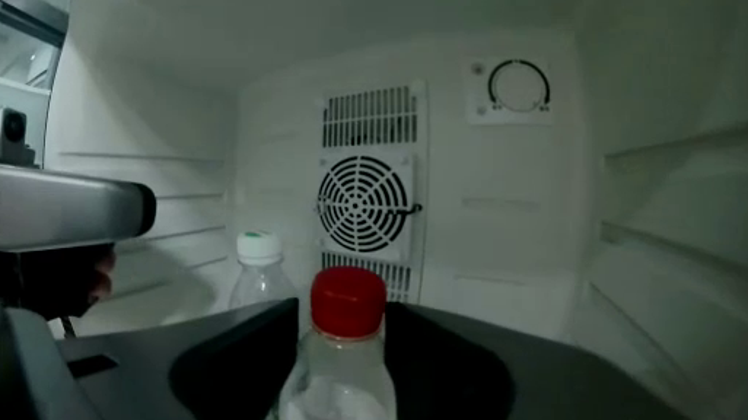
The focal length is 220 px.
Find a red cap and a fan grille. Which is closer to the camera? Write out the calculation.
Red cap: at (349, 304), depth ≈ 7.4 cm
Fan grille: at (368, 200), depth ≈ 17.2 cm
Compare the depths: 7.4 < 17.2
Closer: red cap
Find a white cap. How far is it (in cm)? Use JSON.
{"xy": [258, 247], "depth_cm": 13.7}
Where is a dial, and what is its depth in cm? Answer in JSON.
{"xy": [519, 85], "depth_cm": 12.4}
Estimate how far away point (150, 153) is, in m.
0.170
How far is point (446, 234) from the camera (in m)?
0.153
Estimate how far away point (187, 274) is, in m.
0.209
